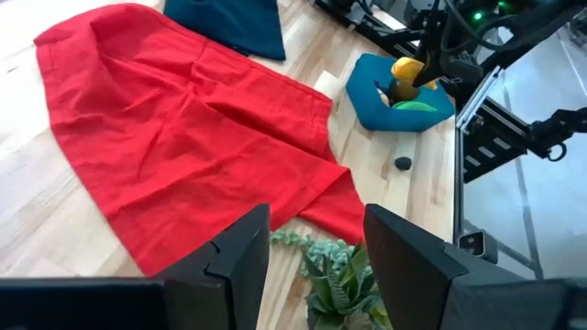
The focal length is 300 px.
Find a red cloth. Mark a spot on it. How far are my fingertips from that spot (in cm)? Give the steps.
Where the fingertips would meet: pixel (322, 219), depth: about 11.0 cm
Red cloth: pixel (190, 132), depth: about 36.7 cm
Ahead = object depth - fingertip depth = 36.7 - 11.0 = 25.7 cm
Right of the fingertips: about -14.0 cm
Down from the fingertips: about -6.3 cm
Total distance = sqrt(ahead^2 + right^2 + down^2) = sqrt(25.7^2 + (-14.0)^2 + (-6.3)^2) = 29.9 cm
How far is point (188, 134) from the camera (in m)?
0.37
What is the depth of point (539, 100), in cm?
335.3
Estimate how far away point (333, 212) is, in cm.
40.3
